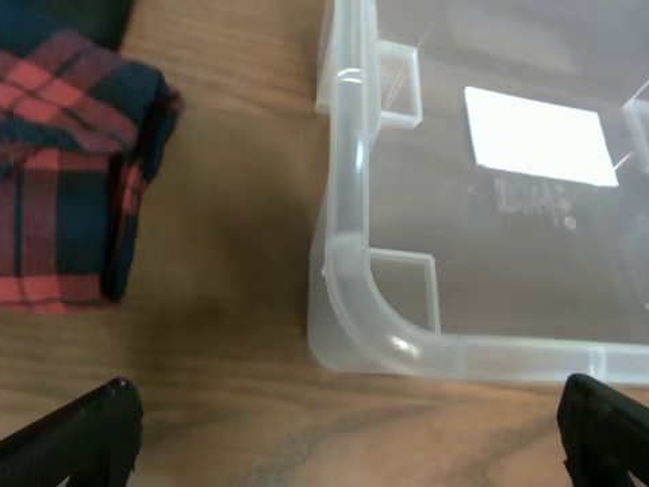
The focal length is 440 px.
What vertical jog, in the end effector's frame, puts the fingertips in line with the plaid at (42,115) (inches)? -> up 1.5
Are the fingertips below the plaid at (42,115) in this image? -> yes
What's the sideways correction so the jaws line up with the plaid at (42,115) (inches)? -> left 5.2
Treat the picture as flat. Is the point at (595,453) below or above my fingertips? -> below
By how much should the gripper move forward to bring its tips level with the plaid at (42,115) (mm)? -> 128
